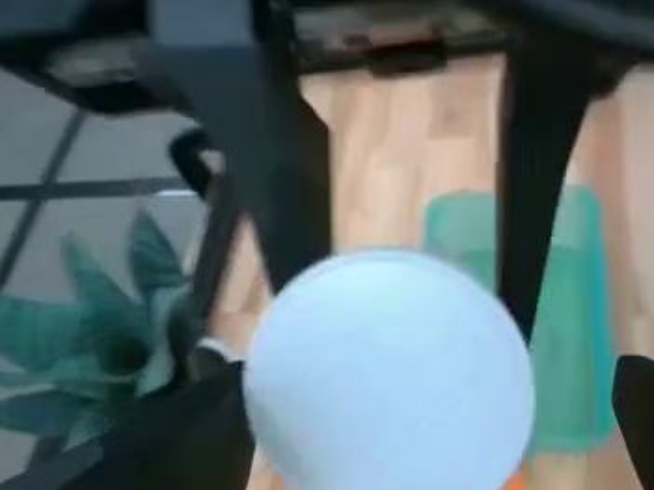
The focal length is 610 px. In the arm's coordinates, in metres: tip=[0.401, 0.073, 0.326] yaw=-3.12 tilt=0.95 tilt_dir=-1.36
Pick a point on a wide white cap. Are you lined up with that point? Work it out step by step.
Wide white cap: pixel (386, 367)
Where the gripper would land if lowered vertically: (434, 384)
Offset right in the picture ~ -0.003 m
Offset up in the picture ~ -0.007 m, ignoring height (the point only appears above the landing spot because of the viewpoint)
Picture right, in the arm's axes = (cos(yaw), sin(yaw)) = (cos(-3.12), sin(-3.12)) = (-1.000, -0.022)
Picture up, in the arm's axes = (-sin(yaw), cos(yaw)) = (0.022, -1.000)
Move = offset right * picture right + offset up * picture up = -0.003 * (-1.000, -0.022) + (-0.007) * (0.022, -1.000) = (0.003, 0.007) m
Target = tip + move = (0.401, 0.073) + (0.003, 0.007) = (0.404, 0.080) m
Distance to move = sqrt(0.003**2 + 0.007**2) = 0.008 m
Lined up (within 0.02 m)? 0.008 < 0.02, so yes
